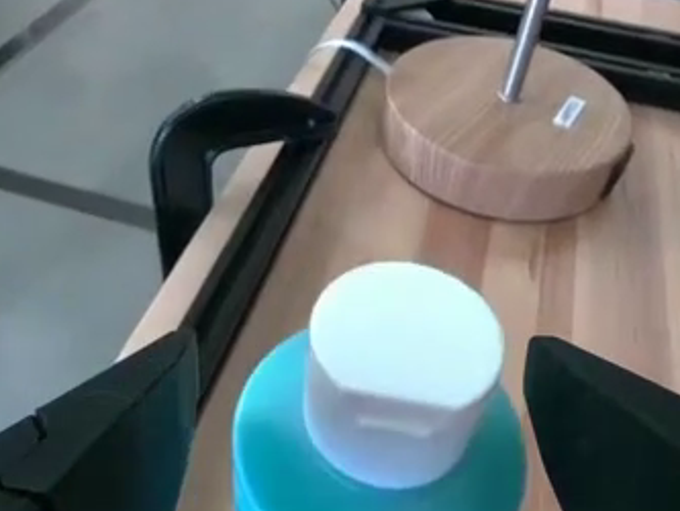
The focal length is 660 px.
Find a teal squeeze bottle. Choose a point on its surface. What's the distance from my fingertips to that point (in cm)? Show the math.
Where the fingertips would meet: at (374, 377), depth ≈ 11.0 cm
Teal squeeze bottle: at (378, 450), depth ≈ 9.3 cm
Ahead = object depth - fingertip depth = 9.3 - 11.0 = -1.7 cm
Right of the fingertips ≈ -0.1 cm
Down from the fingertips ≈ 0.8 cm
Distance = sqrt(ahead^2 + right^2 + down^2) = sqrt((-1.7)^2 + (-0.1)^2 + 0.8^2) = 1.9 cm
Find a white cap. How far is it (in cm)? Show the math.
Pixel: (405, 336)
Opposite edges: (395, 488), (411, 264)
Size in pixels = sqrt((411 - 395)^2 + (488 - 264)^2) = 225 px
Physical size ≈ 3.3 cm
Depth = focal length * physical size / size in pixels = 660 * 3.3 / 225 = 9.7 cm
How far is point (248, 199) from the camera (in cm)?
33.1
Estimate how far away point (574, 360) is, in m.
0.09
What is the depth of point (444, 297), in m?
0.10
